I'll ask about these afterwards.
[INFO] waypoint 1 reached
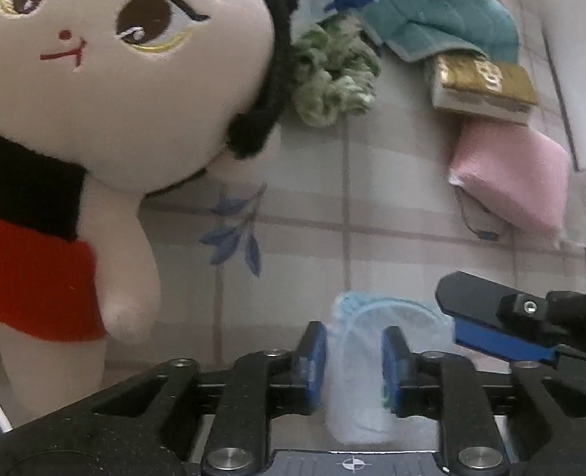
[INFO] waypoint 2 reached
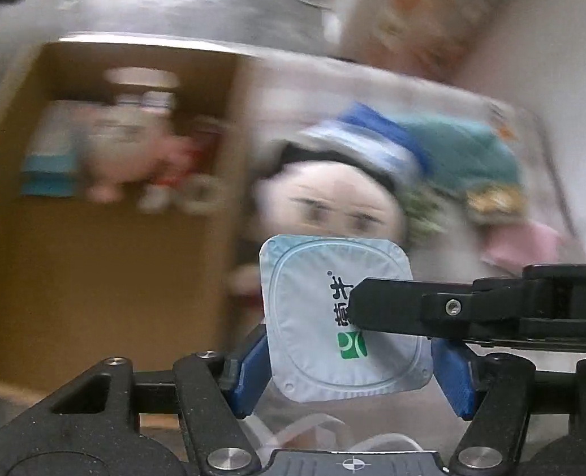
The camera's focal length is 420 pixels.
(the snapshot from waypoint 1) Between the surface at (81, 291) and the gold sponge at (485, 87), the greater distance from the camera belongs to the gold sponge at (485, 87).
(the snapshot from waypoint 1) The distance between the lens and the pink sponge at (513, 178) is 0.259 m.
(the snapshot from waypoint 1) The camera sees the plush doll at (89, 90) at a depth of 0.108 m.
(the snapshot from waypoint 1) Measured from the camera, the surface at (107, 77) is 0.108 m away.
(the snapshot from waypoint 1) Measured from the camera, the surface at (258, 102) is 0.149 m away.
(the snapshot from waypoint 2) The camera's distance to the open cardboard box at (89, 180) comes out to 0.449 m.
